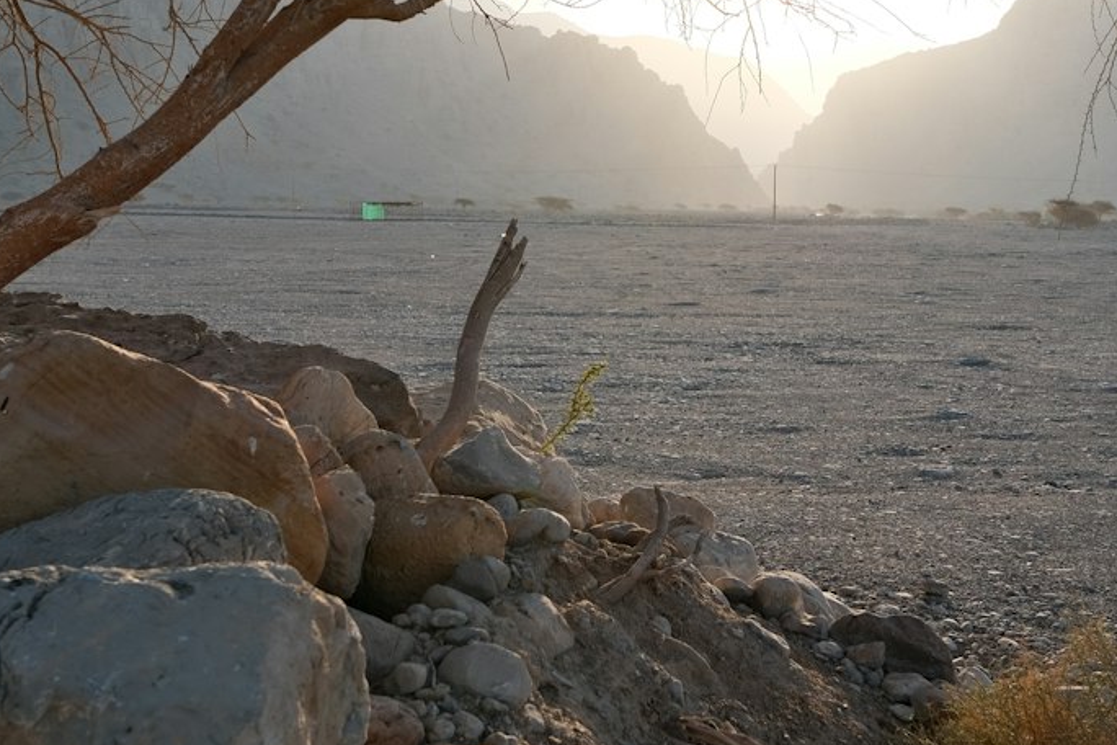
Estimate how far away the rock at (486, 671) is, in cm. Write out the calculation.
Opposite edges: (438, 662), (535, 687)
Real size ≈ 20.6 cm
Size in pixels = √((535 − 438)² + (687 − 662)²) = 100 px
Focal length ≈ 1520 px
Distance = focal length × real size ÷ size in pixels = 1520 × 20.6 ÷ 100 = 313.1 cm
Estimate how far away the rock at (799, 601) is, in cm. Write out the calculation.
Opposite edges: (755, 581), (830, 634)
Real size ≈ 28.6 cm
Size in pixels = √((830 − 755)² + (634 − 581)²) = 92 px
Distance = focal length × real size ÷ size in pixels = 1520 × 28.6 ÷ 92 = 472.5 cm
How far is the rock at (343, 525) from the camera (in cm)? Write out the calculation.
Opposite edges: (343, 466), (349, 599)
Real size ≈ 29.8 cm
Size in pixels = √((349 − 343)² + (599 − 466)²) = 133 px
Distance = focal length × real size ÷ size in pixels = 1520 × 29.8 ÷ 133 = 340.6 cm
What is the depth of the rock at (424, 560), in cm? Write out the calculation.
Opposite edges: (360, 596), (504, 524)
Real size ≈ 37.8 cm
Size in pixels = √((504 − 360)² + (596 − 524)²) = 161 px
Distance = focal length × real size ÷ size in pixels = 1520 × 37.8 ÷ 161 = 356.9 cm
